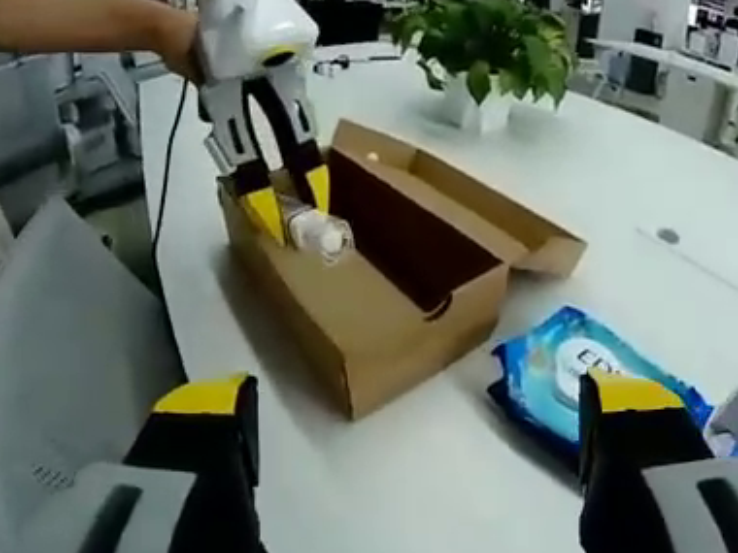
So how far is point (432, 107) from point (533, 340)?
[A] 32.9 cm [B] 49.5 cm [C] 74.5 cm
C
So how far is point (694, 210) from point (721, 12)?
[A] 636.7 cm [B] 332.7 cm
A
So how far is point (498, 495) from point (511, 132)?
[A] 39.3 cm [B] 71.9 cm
B
